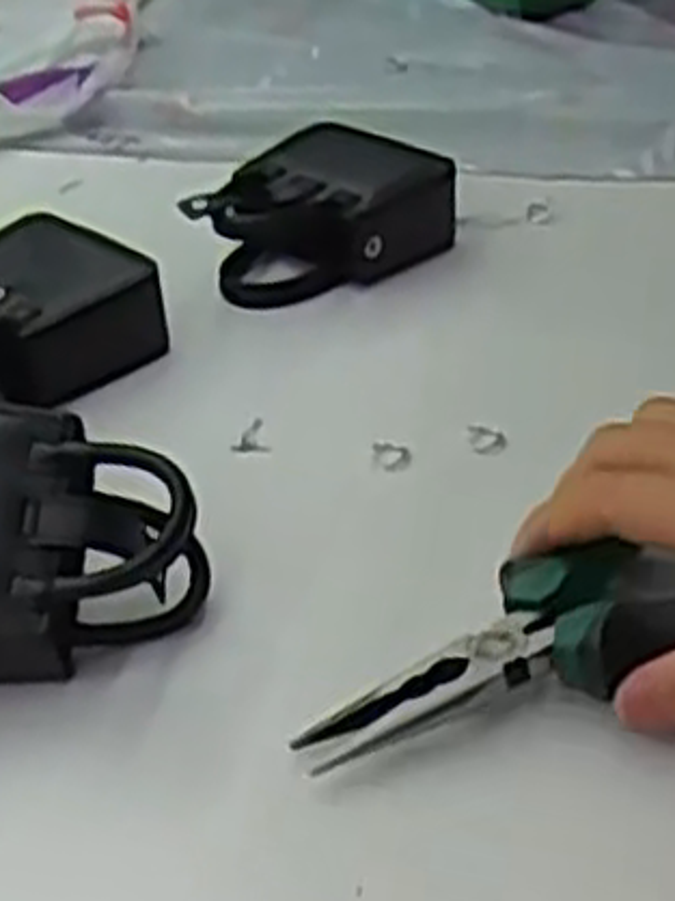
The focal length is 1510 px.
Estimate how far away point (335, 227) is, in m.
0.580
